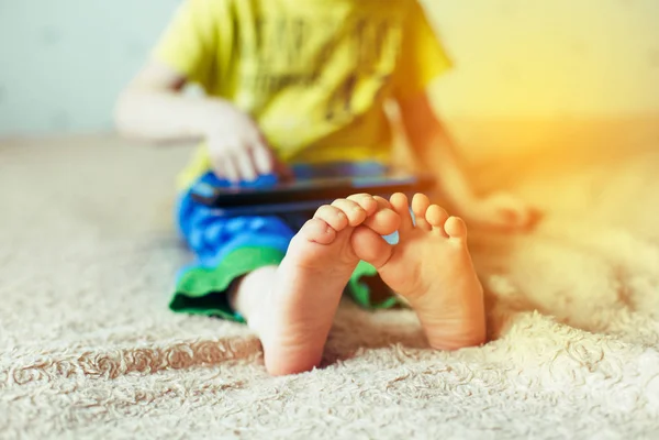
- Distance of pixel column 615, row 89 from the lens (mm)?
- about 1173 mm
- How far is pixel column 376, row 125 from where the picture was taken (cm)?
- about 126.3 cm
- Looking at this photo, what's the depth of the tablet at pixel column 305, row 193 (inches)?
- about 40.9 in
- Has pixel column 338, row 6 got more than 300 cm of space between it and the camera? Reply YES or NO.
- NO
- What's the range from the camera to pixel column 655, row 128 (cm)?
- about 121.8 cm
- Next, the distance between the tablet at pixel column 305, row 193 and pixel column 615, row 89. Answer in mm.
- about 397 mm
